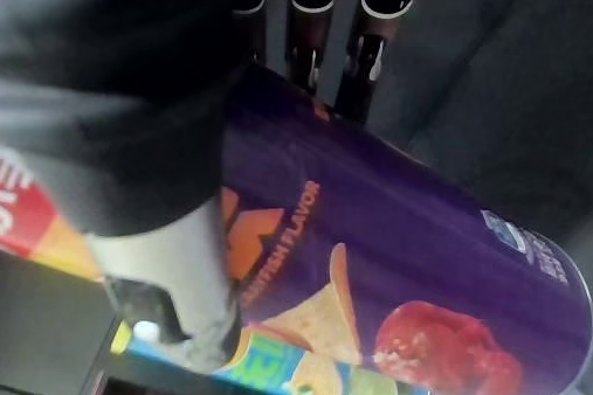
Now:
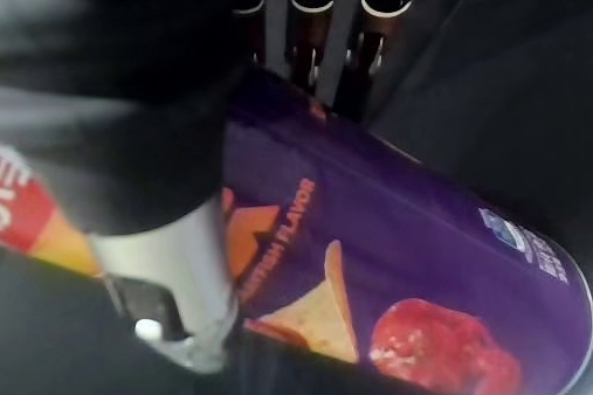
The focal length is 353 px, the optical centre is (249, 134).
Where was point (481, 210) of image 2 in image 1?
on the gripper
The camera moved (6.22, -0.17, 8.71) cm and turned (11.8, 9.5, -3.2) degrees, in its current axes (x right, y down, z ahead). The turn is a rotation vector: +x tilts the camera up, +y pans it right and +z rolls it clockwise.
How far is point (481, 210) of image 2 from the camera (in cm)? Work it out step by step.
Match in image 1: it moves with the camera, so can't triangulate
Depth ≈ 10.8 cm
